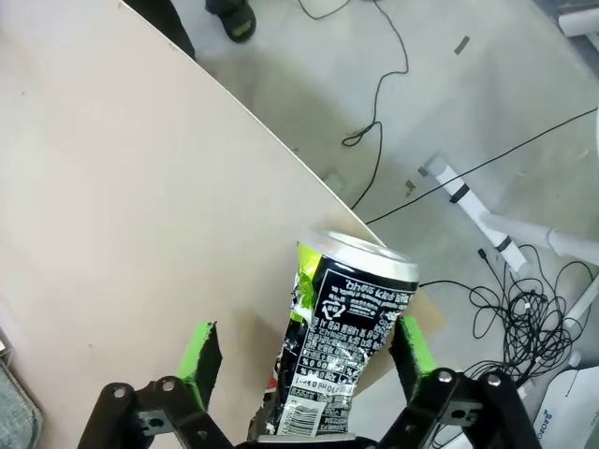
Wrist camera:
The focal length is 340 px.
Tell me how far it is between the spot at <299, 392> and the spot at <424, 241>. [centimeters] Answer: 95.0 cm
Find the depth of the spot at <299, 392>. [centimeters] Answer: 12.2 cm
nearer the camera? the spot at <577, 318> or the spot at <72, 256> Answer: the spot at <72, 256>
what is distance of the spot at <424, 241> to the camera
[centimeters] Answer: 99.1 cm
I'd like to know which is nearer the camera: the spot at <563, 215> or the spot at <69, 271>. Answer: the spot at <69, 271>
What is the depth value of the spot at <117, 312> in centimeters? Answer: 18.4 cm
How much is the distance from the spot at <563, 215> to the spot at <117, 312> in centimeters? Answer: 126.4 cm
